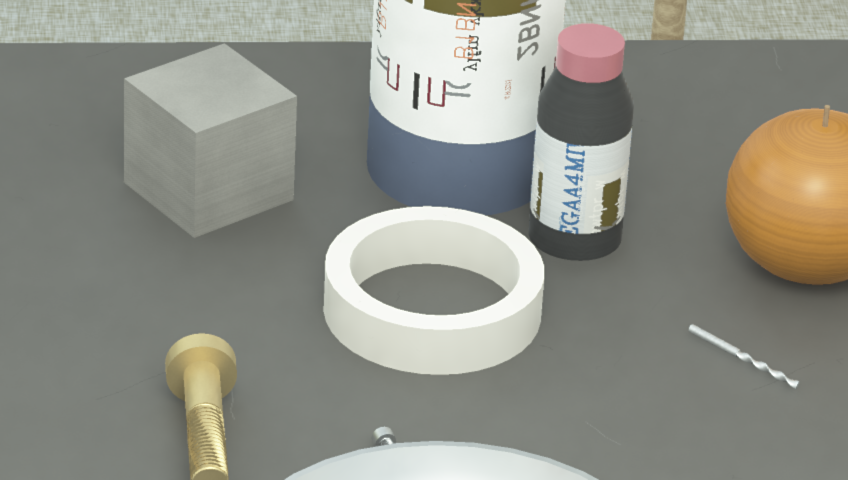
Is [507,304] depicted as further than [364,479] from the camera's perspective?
Yes

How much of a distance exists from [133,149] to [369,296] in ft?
0.52

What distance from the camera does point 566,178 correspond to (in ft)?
5.61

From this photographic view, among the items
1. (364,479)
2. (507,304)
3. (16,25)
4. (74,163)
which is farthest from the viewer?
(16,25)

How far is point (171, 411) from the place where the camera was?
5.322 feet

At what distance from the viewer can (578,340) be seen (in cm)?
168.1

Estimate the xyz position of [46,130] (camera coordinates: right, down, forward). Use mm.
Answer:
(-180, -52, 1805)

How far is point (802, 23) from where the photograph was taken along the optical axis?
10.947 ft

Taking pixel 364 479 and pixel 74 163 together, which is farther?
pixel 74 163

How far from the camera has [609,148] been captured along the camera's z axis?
5.589 feet

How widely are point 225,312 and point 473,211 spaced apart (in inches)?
5.54

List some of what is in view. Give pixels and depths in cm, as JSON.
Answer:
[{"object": "bolt", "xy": [203, 392], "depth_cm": 159.6}]

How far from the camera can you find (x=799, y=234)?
168.4 centimetres

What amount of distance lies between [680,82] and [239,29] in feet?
4.74

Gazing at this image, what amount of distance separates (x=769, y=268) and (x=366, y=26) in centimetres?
161.3

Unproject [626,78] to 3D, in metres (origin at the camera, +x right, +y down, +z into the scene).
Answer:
(0.100, -0.080, 1.871)

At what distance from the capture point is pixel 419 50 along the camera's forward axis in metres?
1.72

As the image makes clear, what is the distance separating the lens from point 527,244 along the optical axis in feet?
5.58
